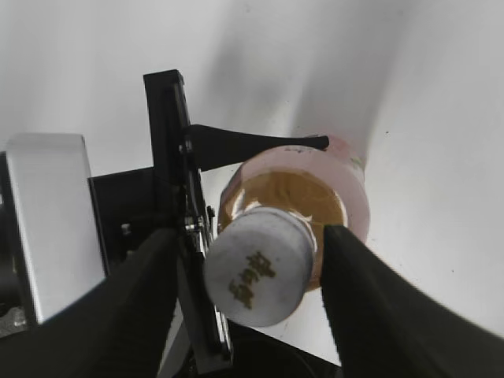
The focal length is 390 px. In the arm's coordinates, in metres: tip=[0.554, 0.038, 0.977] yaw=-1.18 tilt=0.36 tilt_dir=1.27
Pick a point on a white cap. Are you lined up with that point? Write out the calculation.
White cap: at (260, 260)
Spot straight below the gripper: (250, 255)
Offset right in the picture ≈ 0.007 m
Offset up in the picture ≈ 0.004 m
Picture right, in the arm's axes = (cos(yaw), sin(yaw)) = (cos(-1.18), sin(-1.18)) = (0.381, -0.925)
Picture up, in the arm's axes = (-sin(yaw), cos(yaw)) = (0.925, 0.381)
Move = offset right × picture right + offset up × picture up = 0.007 × (0.381, -0.925) + 0.004 × (0.925, 0.381) = (0.006, -0.005) m
Target = tip + move = (0.554, 0.038) + (0.006, -0.005) = (0.560, 0.033) m
Length of the move = √(0.006² + (-0.005)²) = 0.008 m
Lined up (within 0.02 m)? 0.008 < 0.02, so yes
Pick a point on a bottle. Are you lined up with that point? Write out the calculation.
Bottle: at (291, 190)
Spot straight below the gripper: (250, 255)
Offset right in the picture ≈ 0.008 m
Offset up in the picture ≈ 0.014 m
Picture right, in the arm's axes = (cos(yaw), sin(yaw)) = (cos(-1.18), sin(-1.18)) = (0.381, -0.925)
Picture up, in the arm's axes = (-sin(yaw), cos(yaw)) = (0.925, 0.381)
Move = offset right × picture right + offset up × picture up = 0.008 × (0.381, -0.925) + 0.014 × (0.925, 0.381) = (0.016, -0.002) m
Target = tip + move = (0.554, 0.038) + (0.016, -0.002) = (0.570, 0.036) m
Length of the move = √(0.016² + (-0.002)²) = 0.016 m
Lined up (within 0.02 m)? 0.016 < 0.02, so yes
